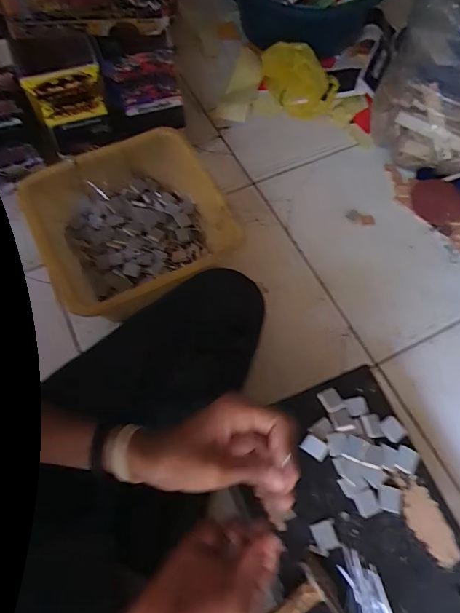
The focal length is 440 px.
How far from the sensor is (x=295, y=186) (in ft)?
2.65

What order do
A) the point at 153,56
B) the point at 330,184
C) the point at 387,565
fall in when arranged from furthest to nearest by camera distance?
the point at 330,184, the point at 153,56, the point at 387,565

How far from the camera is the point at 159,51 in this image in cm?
71.7

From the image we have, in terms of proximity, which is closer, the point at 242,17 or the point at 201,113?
the point at 201,113

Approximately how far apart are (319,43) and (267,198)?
402mm

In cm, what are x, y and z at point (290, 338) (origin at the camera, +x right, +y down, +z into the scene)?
(9.9, 5.2, 71.6)

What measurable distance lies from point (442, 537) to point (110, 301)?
1.536 ft

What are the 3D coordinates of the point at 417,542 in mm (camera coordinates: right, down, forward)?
(196, 248, 457)

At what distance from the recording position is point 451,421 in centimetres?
64.8

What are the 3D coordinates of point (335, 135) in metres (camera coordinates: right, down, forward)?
(0.207, -0.338, 0.857)

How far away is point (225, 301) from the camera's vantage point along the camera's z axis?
1.882ft

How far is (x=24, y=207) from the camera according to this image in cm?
69.5

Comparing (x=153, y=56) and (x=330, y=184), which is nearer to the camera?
(x=153, y=56)

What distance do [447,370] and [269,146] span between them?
0.51 meters

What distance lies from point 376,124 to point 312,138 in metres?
0.12

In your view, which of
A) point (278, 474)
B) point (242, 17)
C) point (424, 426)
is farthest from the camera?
point (242, 17)

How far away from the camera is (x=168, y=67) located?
72.4 cm

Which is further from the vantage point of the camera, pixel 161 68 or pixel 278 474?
pixel 161 68

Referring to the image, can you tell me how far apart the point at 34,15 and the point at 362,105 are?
0.60 metres

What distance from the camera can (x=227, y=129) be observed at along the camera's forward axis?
2.903 feet

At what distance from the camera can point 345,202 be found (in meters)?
0.80

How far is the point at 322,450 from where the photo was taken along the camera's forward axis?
0.48 metres

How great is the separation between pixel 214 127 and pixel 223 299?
0.46 meters
